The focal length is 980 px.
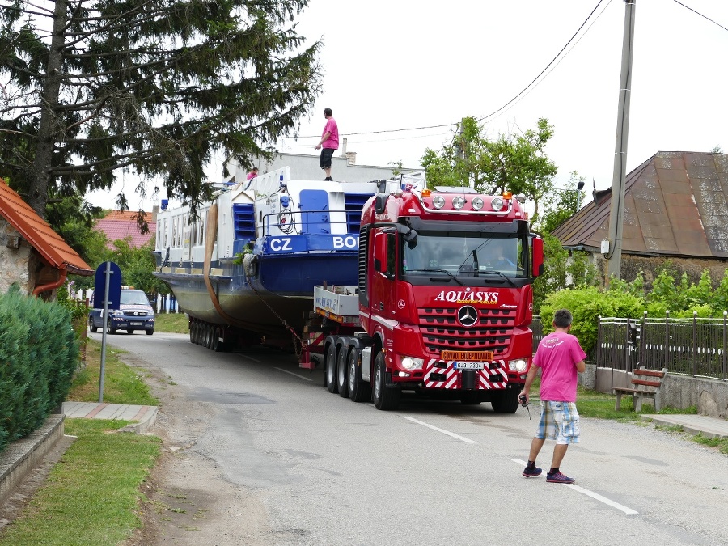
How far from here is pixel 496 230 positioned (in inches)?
622

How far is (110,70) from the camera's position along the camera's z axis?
53.5 ft

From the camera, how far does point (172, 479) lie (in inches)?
374

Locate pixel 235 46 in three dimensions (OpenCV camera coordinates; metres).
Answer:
(-2.05, -3.63, 15.70)

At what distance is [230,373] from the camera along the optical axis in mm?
22844

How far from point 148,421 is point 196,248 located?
1573 centimetres

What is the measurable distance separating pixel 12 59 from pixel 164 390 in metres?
6.42

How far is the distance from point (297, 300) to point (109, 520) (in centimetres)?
1505

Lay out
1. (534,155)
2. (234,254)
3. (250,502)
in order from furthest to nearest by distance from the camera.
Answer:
(534,155) > (234,254) > (250,502)

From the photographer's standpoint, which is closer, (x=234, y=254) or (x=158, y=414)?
(x=158, y=414)

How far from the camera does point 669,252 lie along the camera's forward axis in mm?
33906

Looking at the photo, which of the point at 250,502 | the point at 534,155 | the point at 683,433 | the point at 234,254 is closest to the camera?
the point at 250,502

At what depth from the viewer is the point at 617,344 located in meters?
19.7

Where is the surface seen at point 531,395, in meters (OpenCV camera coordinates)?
(3.36, 2.46, 19.72)

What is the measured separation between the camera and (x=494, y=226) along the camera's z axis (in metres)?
15.8

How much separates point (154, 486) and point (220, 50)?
29.3 feet

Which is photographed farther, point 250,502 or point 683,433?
point 683,433

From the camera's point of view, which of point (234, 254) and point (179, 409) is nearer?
point (179, 409)

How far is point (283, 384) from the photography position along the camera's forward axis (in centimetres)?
2047

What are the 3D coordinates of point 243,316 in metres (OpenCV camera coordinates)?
(-3.08, 1.12, 25.16)

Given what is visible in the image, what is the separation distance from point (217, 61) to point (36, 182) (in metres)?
3.85

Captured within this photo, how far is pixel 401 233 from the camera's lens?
1541cm

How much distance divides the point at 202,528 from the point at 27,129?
38.2 ft
